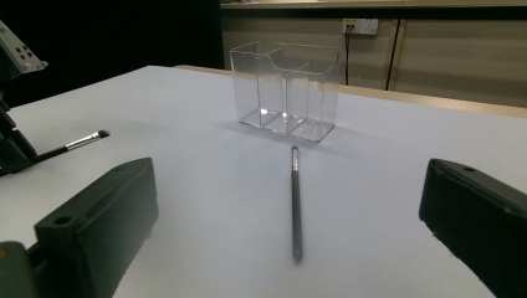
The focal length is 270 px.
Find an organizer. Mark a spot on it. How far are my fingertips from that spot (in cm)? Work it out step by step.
Where the fingertips would meet: pixel (284, 164), depth ≈ 11.2 cm
Organizer: pixel (286, 76), depth ≈ 30.5 cm
Ahead = object depth - fingertip depth = 30.5 - 11.2 = 19.3 cm
Right of the fingertips ≈ 1.8 cm
Down from the fingertips ≈ -8.8 cm
Distance = sqrt(ahead^2 + right^2 + down^2) = sqrt(19.3^2 + 1.8^2 + (-8.8)^2) = 21.3 cm
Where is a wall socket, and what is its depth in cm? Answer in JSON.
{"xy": [364, 26], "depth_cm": 135.7}
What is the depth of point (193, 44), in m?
1.486
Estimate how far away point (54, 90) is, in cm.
94.4
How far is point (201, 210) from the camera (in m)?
0.240
